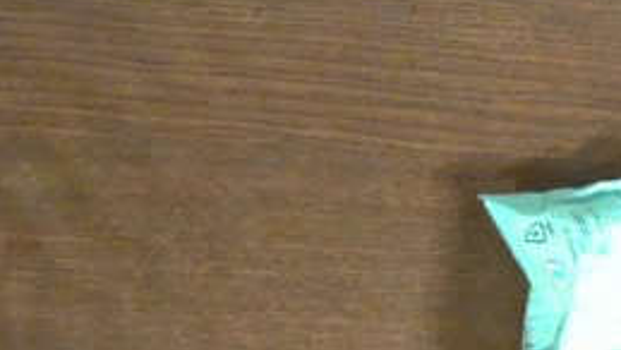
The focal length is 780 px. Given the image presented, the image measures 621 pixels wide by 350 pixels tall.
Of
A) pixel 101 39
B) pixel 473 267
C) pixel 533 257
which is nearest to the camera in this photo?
pixel 533 257

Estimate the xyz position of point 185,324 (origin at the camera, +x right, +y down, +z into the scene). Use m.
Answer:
(-0.051, 0.062, 0.320)

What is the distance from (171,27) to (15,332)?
143 mm

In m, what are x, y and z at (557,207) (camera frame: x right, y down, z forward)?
(0.096, 0.013, 0.298)

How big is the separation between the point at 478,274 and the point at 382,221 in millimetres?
46

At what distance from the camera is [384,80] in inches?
13.41

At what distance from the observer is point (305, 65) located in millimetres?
342

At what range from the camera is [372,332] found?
0.318 metres

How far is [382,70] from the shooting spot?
13.45 inches

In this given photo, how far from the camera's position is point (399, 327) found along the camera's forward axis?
319 millimetres

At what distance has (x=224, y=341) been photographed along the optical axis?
1.044ft

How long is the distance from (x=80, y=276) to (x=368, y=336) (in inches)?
4.75

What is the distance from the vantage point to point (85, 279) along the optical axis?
324mm

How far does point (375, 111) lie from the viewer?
0.338 m

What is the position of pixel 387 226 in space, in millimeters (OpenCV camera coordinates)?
(33, 22, 328)

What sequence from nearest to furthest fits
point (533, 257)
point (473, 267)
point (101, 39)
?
point (533, 257)
point (473, 267)
point (101, 39)

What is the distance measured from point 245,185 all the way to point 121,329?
0.255ft

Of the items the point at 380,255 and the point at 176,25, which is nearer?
the point at 380,255

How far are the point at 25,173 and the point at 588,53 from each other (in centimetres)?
24.8

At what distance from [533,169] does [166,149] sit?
0.514ft

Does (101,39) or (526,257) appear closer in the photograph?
(526,257)

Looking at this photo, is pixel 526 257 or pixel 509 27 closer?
pixel 526 257

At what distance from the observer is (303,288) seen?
0.322m
